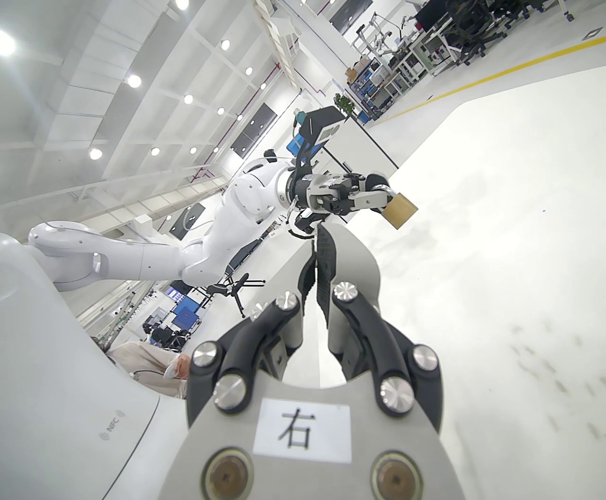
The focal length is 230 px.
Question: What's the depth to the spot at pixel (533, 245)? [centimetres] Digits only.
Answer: 21

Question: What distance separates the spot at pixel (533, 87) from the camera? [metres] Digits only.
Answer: 0.35

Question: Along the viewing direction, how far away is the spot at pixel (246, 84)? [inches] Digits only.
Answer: 212

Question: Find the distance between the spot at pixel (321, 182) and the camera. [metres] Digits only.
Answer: 0.36

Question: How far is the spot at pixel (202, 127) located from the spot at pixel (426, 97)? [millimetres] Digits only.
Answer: 4950

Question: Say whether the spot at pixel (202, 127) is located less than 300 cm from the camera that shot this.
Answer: Nope.

